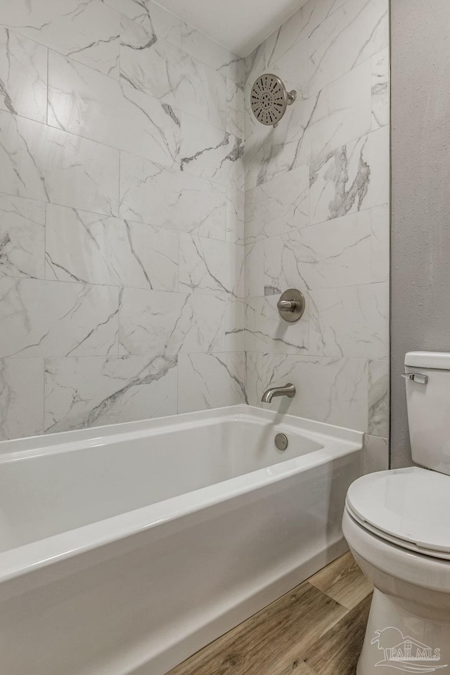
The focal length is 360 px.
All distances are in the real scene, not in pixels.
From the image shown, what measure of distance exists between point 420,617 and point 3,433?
145cm

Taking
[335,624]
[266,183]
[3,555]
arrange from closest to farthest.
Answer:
[3,555], [335,624], [266,183]

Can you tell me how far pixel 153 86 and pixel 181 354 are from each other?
133 cm

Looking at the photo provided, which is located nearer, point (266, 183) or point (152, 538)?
point (152, 538)

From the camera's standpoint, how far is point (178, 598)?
0.98 m

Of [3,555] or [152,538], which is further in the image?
[152,538]

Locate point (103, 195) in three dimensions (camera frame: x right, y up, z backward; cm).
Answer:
(-54, 63, -159)

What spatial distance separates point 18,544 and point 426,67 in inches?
91.0

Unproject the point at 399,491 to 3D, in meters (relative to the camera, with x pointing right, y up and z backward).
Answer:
(0.50, -0.44, -1.03)

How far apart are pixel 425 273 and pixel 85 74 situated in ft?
5.37

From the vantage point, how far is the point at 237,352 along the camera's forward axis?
83.3 inches

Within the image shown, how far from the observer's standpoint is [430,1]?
1.34 metres

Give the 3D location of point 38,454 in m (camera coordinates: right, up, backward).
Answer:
(-0.73, -0.46, -1.40)

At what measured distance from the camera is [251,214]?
2.10m

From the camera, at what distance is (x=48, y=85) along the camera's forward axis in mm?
1446

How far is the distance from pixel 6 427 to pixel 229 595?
1.01 meters

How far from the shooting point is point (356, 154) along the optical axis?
156 cm

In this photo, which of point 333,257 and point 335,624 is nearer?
point 335,624

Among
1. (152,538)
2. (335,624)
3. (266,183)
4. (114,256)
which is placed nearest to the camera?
(152,538)

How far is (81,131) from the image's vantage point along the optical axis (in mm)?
1528

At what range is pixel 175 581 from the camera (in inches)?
38.0

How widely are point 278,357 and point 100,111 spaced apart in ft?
4.71

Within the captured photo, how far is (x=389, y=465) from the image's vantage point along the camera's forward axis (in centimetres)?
146
